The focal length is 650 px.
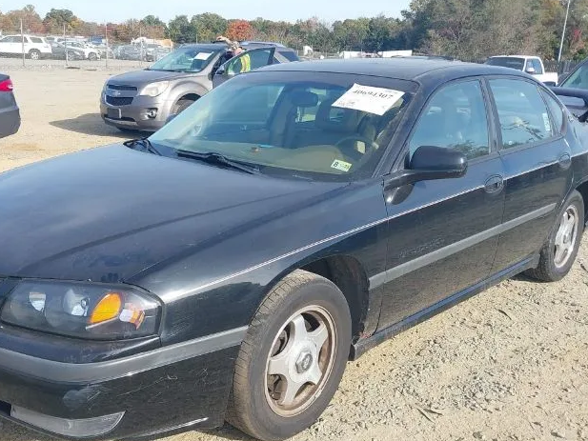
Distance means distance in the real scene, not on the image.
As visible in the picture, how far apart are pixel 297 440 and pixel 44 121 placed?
1087 cm

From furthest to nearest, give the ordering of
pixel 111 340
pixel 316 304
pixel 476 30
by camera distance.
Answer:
pixel 476 30, pixel 316 304, pixel 111 340

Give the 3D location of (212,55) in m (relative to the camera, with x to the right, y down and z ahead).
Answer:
(-1.46, -2.92, 11.48)

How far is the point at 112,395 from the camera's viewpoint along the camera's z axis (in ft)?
7.19

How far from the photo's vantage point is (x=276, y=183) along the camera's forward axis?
304 centimetres

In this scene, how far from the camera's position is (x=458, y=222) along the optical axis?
3.53 m

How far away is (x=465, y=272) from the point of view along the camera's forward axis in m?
3.74

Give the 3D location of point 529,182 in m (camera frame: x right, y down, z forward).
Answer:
(1.46, -0.23, 4.11)

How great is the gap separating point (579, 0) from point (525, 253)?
189 ft

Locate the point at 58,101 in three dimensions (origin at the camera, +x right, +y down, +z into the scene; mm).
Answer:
(-5758, -2914, 15625)

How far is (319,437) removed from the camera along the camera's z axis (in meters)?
2.84

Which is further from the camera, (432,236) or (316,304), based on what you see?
(432,236)

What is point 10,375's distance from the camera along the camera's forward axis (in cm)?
219

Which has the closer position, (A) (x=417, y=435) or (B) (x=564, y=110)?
(A) (x=417, y=435)

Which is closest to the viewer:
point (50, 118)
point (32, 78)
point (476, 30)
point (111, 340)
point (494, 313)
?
point (111, 340)

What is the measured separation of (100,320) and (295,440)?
1099 millimetres

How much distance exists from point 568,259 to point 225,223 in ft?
11.2

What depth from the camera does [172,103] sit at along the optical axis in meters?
10.5

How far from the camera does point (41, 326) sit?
2.23 meters

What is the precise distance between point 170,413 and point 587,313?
3176mm

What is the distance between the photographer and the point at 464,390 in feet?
10.8

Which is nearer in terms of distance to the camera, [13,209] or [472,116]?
[13,209]

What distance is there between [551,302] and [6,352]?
3683mm
